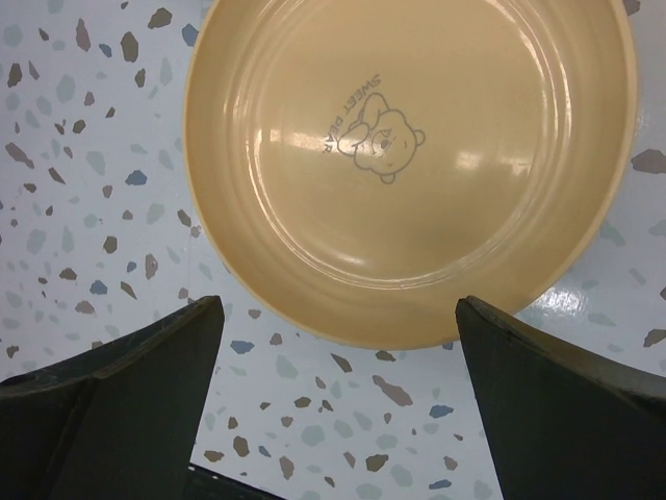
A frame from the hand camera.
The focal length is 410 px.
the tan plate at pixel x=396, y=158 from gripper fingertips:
9 centimeters
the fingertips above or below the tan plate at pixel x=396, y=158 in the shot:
below
